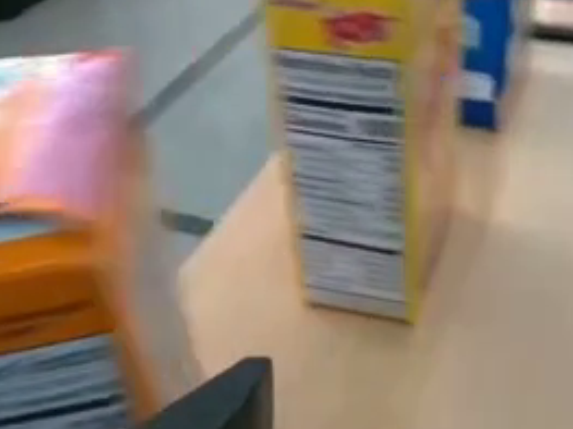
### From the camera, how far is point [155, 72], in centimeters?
Around 271 cm.

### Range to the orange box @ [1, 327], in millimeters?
I'd estimate 112 mm.

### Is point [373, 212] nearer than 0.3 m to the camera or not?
Yes

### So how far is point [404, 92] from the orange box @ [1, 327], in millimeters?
I'd say 116 mm.

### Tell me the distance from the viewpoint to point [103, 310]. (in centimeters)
Looks like 11 cm.

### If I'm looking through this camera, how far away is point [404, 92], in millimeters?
Depth: 186 mm.

